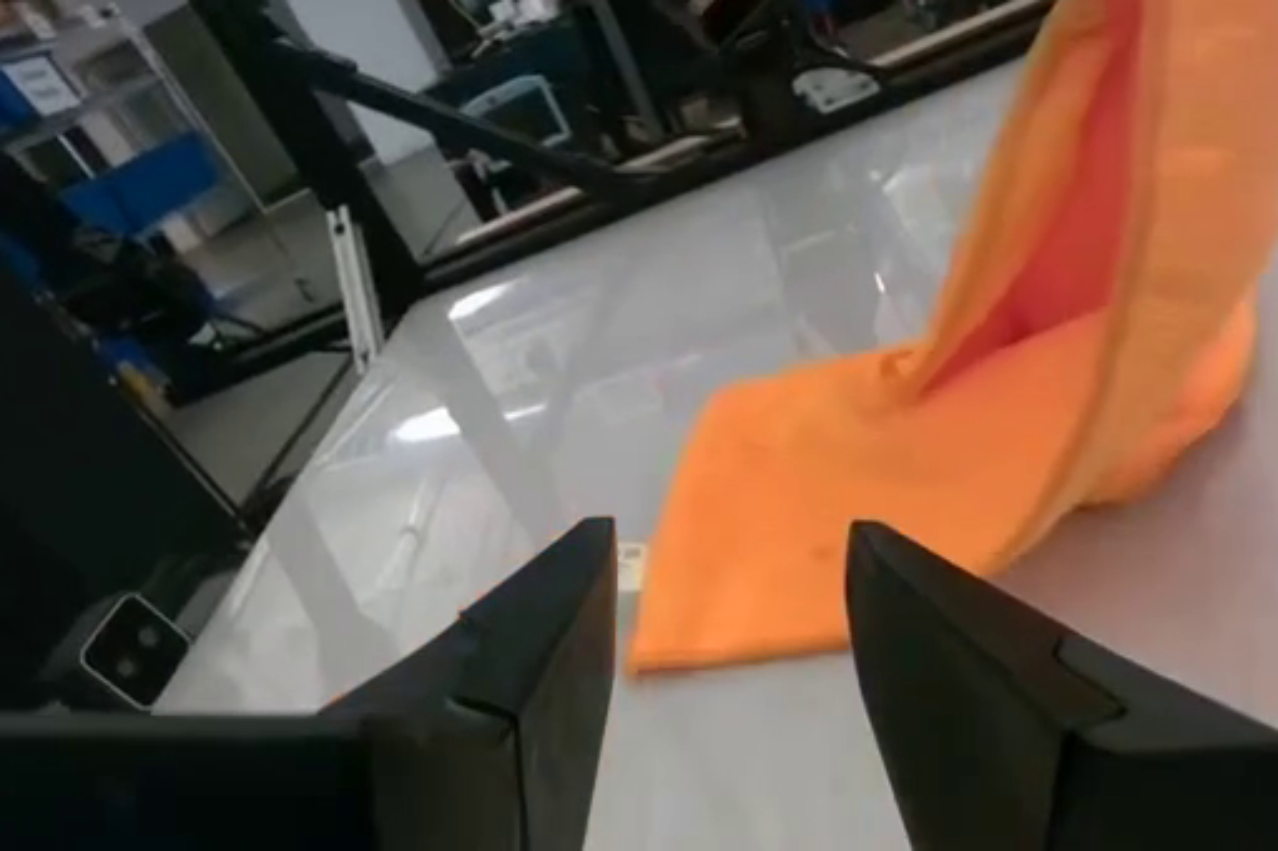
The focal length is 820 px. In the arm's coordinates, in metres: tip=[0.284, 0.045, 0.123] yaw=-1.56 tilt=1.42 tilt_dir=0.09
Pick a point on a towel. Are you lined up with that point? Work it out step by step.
Towel: pixel (721, 616)
Spot straight below the gripper: below the image
Offset right in the image ≈ -0.049 m
Offset up in the image ≈ 0.125 m
Image right, in the arm's axes = (cos(yaw), sin(yaw)) = (cos(-1.56), sin(-1.56)) = (0.011, -1.000)
Image up, in the arm's axes = (-sin(yaw), cos(yaw)) = (1.000, 0.011)
Move = offset right · image right + offset up · image up = -0.049 · (0.011, -1.000) + 0.125 · (1.000, 0.011) = (0.124, 0.050) m
Goal = tip + move = (0.284, 0.045) + (0.124, 0.050) = (0.408, 0.095) m
Length of the move = √(0.124² + 0.050²) = 0.134 m
Lined up (within 0.02 m)? 0.134 ≥ 0.02, so no
